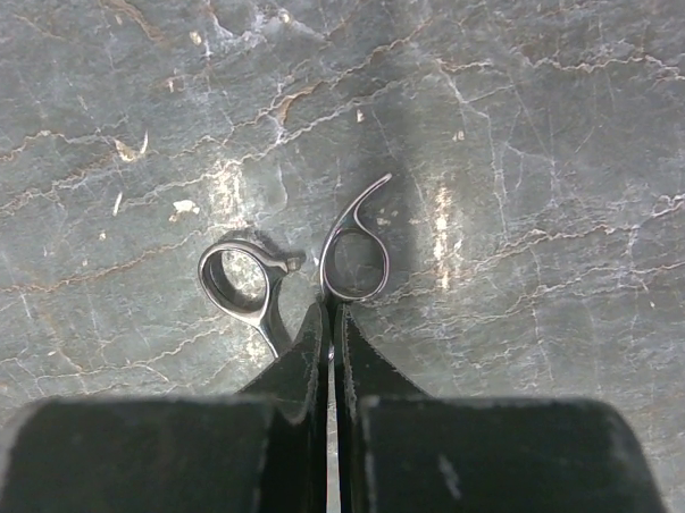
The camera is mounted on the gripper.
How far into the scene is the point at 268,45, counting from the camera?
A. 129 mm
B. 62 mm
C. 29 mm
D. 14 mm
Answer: A.
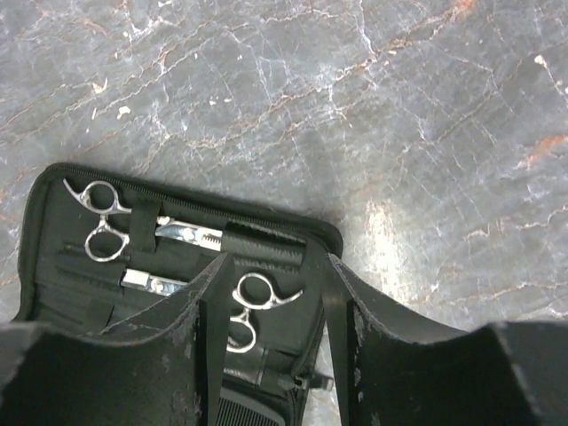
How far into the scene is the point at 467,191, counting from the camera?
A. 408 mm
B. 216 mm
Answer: B.
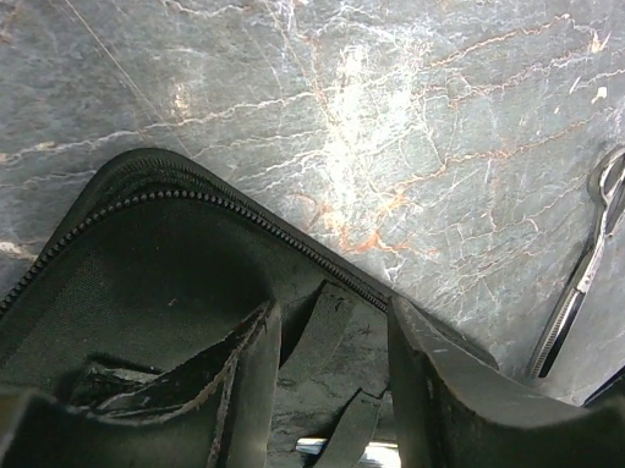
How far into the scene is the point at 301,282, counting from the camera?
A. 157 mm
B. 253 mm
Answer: A.
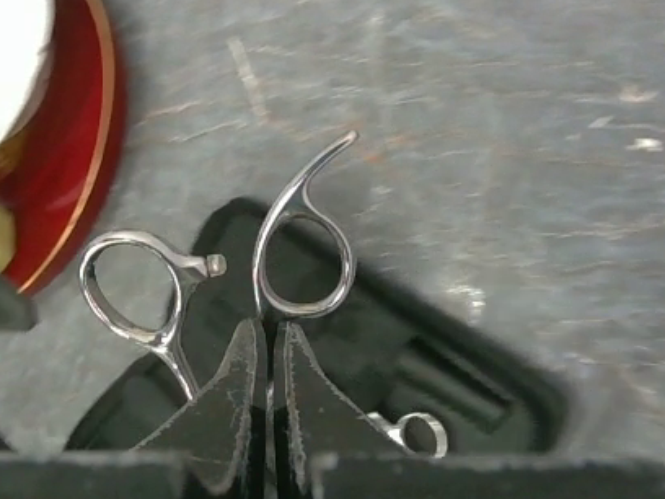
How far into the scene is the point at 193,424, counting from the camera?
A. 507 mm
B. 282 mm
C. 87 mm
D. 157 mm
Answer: C.
